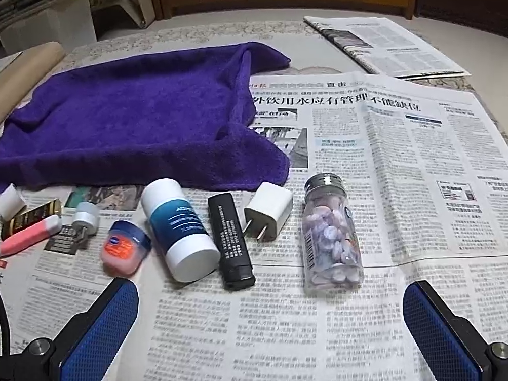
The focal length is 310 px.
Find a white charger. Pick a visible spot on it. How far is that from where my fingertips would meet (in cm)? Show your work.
Where the fingertips would meet: at (273, 278), depth ≈ 12.9 cm
White charger: at (269, 208), depth ≈ 22.3 cm
Forward = object depth - fingertip depth = 22.3 - 12.9 = 9.4 cm
Right of the fingertips ≈ -0.2 cm
Down from the fingertips ≈ -2.5 cm
Straight-line distance = sqrt(forward^2 + right^2 + down^2) = sqrt(9.4^2 + (-0.2)^2 + (-2.5)^2) = 9.7 cm
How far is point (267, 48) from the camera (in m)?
0.384
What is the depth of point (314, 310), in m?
0.197
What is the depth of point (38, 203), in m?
0.266
